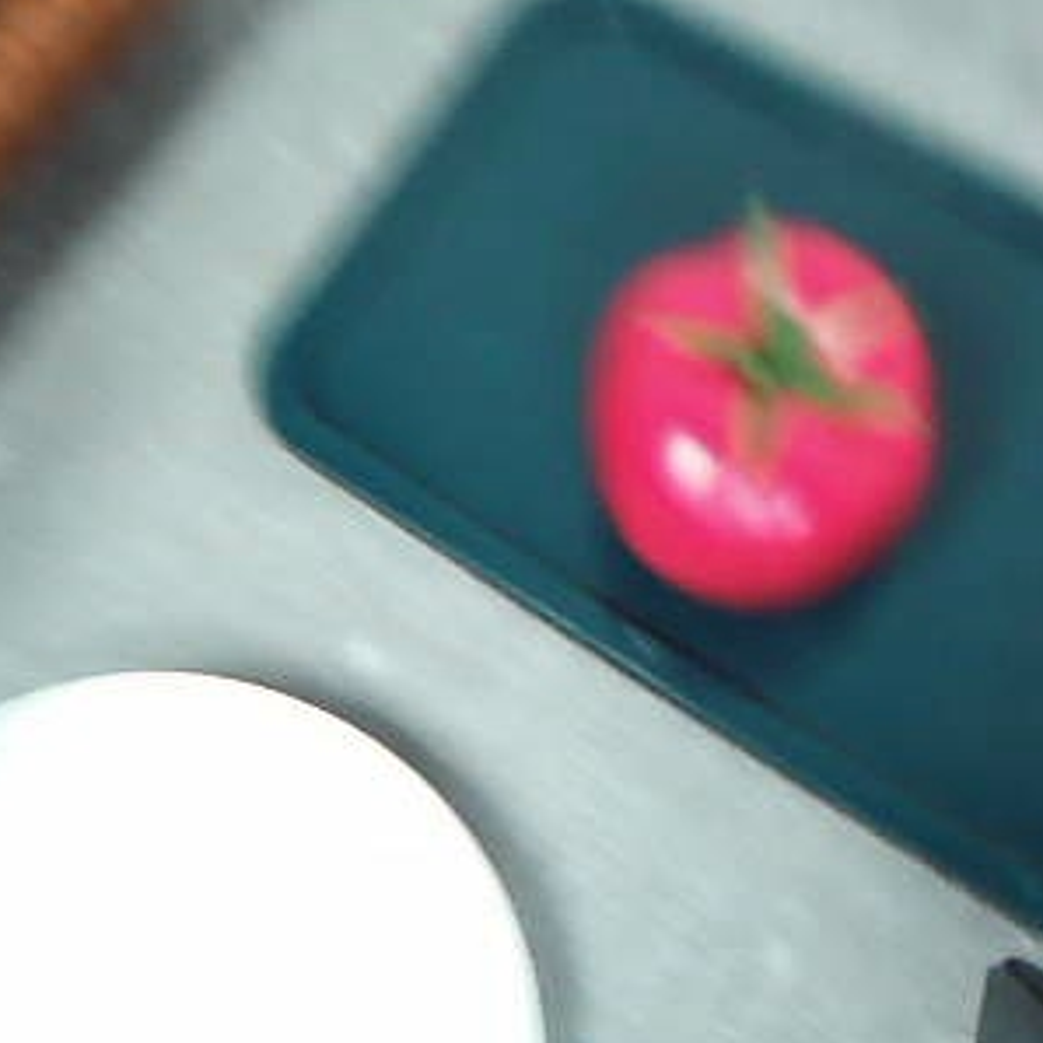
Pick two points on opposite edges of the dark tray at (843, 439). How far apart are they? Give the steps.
Actual size ≈ 16.1 cm
Edge pixels: (683, 702), (999, 186)
Size in the image = sqrt((999 - 683)^2 + (702 - 186)^2) = 605 px
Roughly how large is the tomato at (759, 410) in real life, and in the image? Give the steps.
Actual size ≈ 8.4 cm
Edge pixels: (686, 247), (838, 585)
Size in the image = sqrt((838 - 686)^2 + (585 - 247)^2) = 371 px
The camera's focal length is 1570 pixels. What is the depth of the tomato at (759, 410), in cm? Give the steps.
Depth = focal length * actual size / size in the image = 1570 * 8.4 / 371 = 35.5 cm
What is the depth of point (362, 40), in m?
0.455
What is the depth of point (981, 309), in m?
0.407
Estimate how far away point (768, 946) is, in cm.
37.4
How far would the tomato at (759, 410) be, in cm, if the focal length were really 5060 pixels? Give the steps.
Depth = focal length * actual size / size in the image = 5060 * 8.4 / 371 = 114.6 cm
